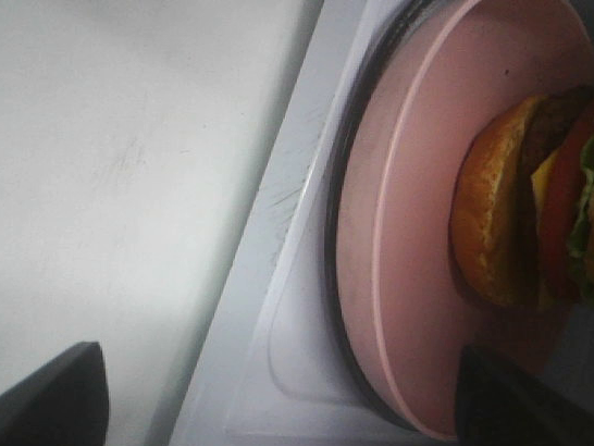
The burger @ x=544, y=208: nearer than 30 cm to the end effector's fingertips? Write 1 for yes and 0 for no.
1
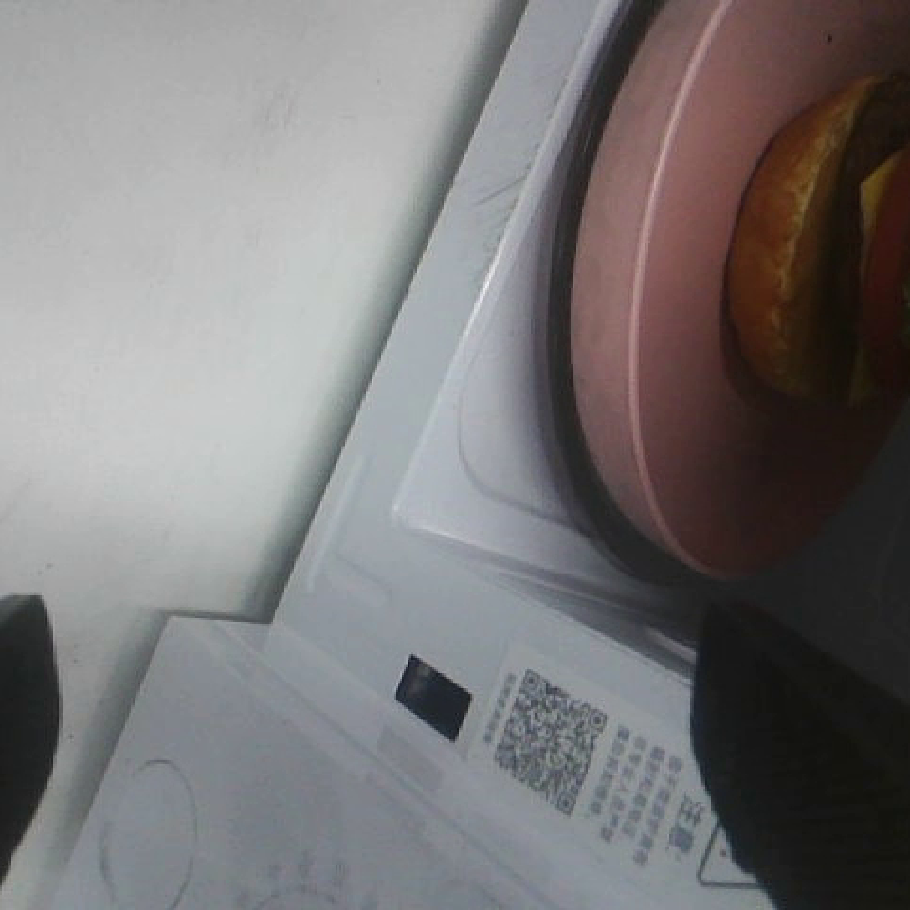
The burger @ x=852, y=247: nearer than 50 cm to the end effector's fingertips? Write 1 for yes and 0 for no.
1
